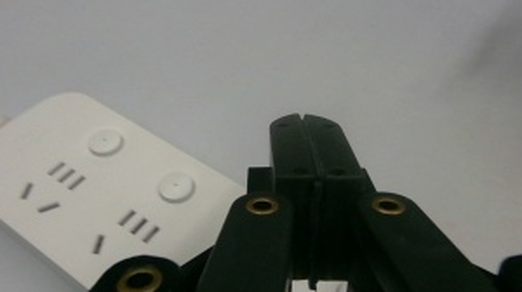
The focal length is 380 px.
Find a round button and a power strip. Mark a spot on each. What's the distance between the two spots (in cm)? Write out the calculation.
Round button: pixel (176, 186), depth ≈ 15.9 cm
Power strip: pixel (107, 197), depth ≈ 15.6 cm
Difference across the image ≈ 2.8 cm
Depth difference = 15.9 − 15.6 = 0.3 cm
Distance = √(difference across the image² + depth difference²) = √(2.8² + 0.3²) = 2.8 cm
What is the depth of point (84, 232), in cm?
14.5
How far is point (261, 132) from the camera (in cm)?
22.3
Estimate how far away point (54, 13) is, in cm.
28.9
